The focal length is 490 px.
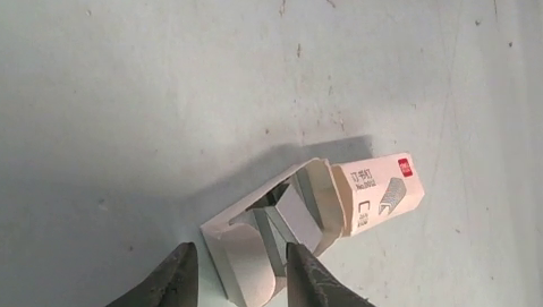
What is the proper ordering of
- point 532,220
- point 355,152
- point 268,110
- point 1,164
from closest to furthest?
point 1,164 → point 268,110 → point 355,152 → point 532,220

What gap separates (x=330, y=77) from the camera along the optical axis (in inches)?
8.77

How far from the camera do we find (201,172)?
6.34 inches

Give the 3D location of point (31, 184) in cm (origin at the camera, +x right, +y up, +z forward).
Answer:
(-6.1, -0.8, 11.9)

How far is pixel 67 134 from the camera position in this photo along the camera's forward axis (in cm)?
12.8

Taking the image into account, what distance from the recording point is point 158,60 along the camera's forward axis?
15.4 centimetres

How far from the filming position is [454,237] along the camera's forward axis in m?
0.299

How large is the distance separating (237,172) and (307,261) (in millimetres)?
57

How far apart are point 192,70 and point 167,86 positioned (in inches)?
0.49

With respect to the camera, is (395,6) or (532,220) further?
(532,220)

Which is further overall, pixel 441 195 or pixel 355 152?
pixel 441 195

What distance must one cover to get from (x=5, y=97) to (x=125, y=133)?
0.034 m

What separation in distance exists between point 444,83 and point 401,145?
7.4 cm

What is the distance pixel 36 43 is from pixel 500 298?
0.342 meters

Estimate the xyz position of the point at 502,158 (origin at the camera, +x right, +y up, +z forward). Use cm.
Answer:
(17.5, -0.4, 38.0)

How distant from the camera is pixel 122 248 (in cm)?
13.5

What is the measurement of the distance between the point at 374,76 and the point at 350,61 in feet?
0.067

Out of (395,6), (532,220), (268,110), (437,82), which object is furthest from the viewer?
(532,220)

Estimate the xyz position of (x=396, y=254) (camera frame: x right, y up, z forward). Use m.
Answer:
(0.063, -0.051, 0.247)

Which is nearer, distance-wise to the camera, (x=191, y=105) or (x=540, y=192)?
(x=191, y=105)

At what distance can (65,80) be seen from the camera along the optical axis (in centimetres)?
13.0

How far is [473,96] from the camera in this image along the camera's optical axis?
0.348 m

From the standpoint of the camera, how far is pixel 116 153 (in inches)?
5.46
